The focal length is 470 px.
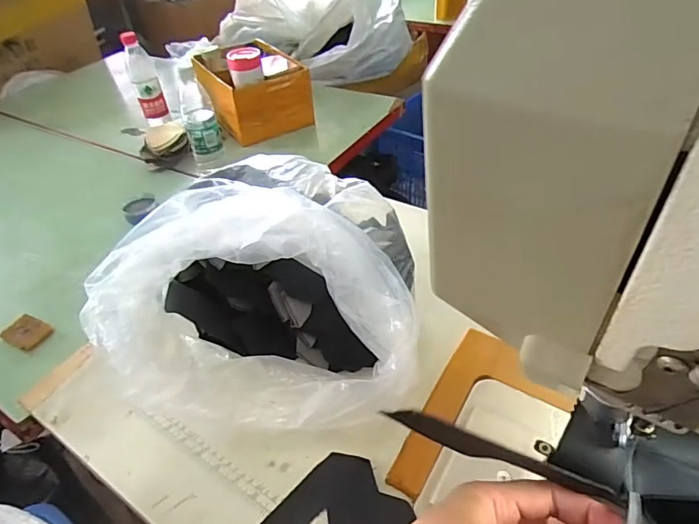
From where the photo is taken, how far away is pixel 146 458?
1.541 ft

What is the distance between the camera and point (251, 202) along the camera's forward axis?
453 mm

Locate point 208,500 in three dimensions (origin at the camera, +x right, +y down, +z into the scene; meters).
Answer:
(-0.132, 0.222, 0.433)

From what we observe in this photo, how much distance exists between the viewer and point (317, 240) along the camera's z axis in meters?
0.42

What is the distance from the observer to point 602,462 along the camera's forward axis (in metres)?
0.26

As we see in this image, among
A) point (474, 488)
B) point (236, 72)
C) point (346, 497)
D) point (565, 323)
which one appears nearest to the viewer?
point (565, 323)

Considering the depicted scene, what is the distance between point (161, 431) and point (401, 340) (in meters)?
0.27

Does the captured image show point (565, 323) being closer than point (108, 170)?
Yes

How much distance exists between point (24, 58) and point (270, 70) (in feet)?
3.08

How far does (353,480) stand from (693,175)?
1.337 ft

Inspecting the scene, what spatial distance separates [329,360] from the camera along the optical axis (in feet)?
1.66

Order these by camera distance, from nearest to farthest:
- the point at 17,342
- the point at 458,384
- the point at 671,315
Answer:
the point at 671,315 < the point at 458,384 < the point at 17,342

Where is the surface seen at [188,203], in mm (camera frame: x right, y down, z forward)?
(-154, -56, 441)

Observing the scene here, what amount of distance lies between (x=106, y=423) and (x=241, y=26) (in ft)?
4.26

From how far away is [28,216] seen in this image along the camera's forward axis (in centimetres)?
113.7

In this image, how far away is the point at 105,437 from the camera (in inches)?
19.73

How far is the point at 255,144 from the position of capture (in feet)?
3.68

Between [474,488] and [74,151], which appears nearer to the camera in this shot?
[474,488]

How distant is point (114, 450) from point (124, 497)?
64 mm

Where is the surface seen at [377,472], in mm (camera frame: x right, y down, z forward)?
(26, 197, 440)

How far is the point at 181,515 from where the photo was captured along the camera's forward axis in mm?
420

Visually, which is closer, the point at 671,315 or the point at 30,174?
the point at 671,315

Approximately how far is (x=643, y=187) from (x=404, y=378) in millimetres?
353
